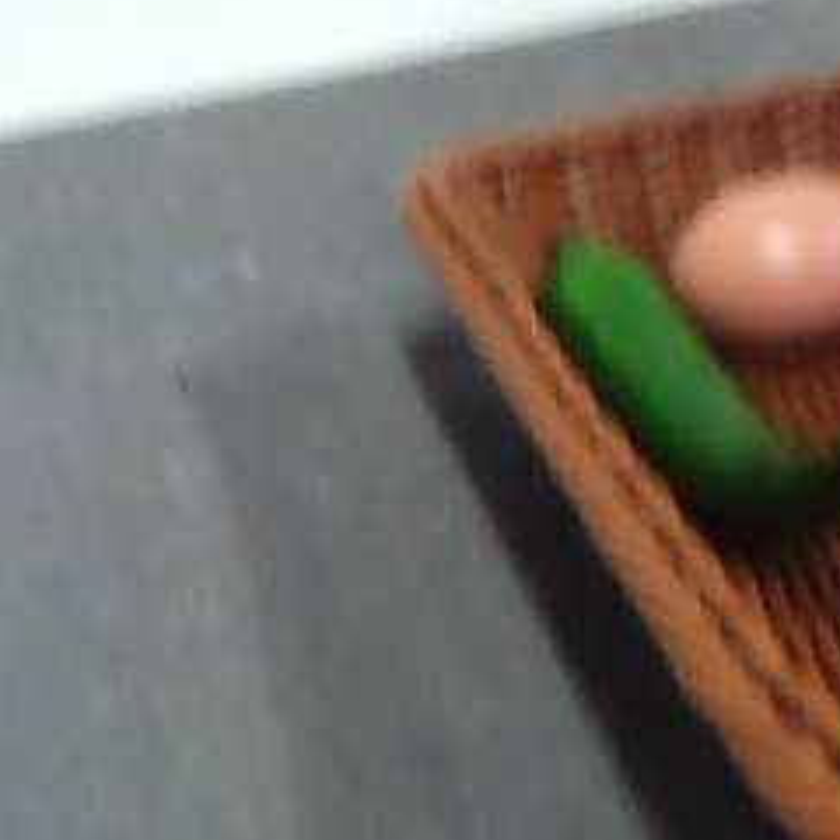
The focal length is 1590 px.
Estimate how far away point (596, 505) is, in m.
0.283
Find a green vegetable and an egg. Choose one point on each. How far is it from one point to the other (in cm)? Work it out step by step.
Green vegetable: at (631, 334), depth ≈ 37.8 cm
Egg: at (792, 253), depth ≈ 40.7 cm
Gap across the image ≈ 5.3 cm
Depth gap = 40.7 - 37.8 = 2.9 cm
Straight-line distance = sqrt(gap across the image^2 + depth gap^2) = sqrt(5.3^2 + 2.9^2) = 6.0 cm
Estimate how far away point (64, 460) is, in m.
0.467
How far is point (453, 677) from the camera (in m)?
0.353
